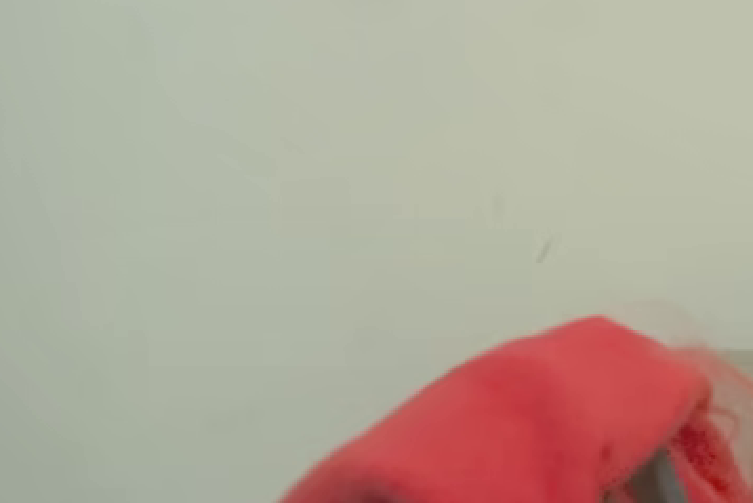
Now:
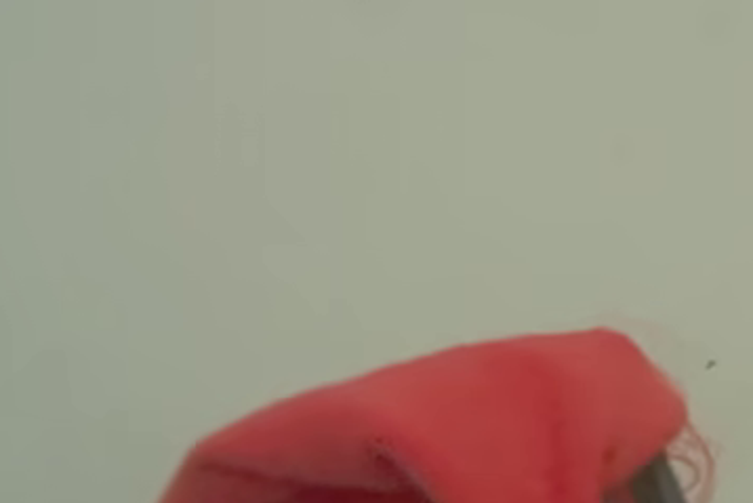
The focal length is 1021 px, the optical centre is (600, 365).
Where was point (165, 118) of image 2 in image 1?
out of view
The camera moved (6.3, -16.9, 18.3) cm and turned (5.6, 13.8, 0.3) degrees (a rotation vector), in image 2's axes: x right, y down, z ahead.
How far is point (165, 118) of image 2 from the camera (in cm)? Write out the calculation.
Match in image 1: out of view, so can't triangulate
Depth by eye ≈ 43.5 cm
